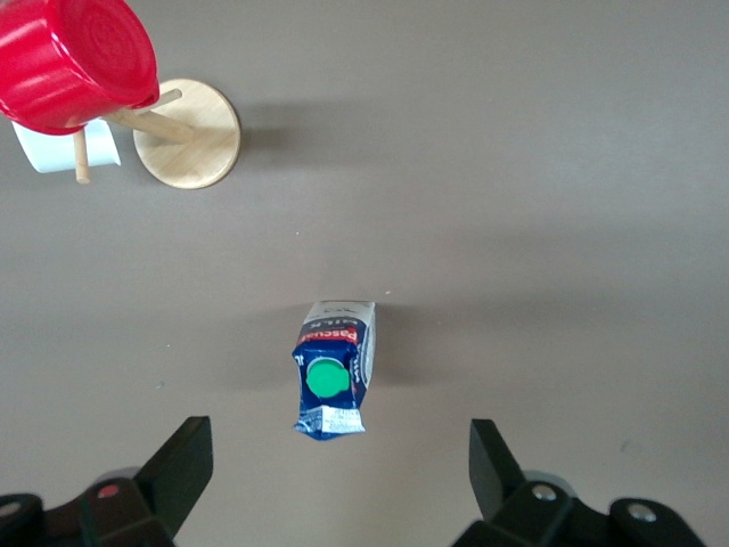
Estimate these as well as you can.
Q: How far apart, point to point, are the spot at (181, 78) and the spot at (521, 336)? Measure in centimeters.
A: About 51.9 cm.
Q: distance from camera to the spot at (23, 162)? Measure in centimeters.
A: About 53.5 cm.
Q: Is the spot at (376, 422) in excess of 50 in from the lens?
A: No.
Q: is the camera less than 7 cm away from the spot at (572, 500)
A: No.
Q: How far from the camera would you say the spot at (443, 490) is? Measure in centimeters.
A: About 60.6 cm.
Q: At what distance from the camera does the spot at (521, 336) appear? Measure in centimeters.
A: About 56.4 cm.
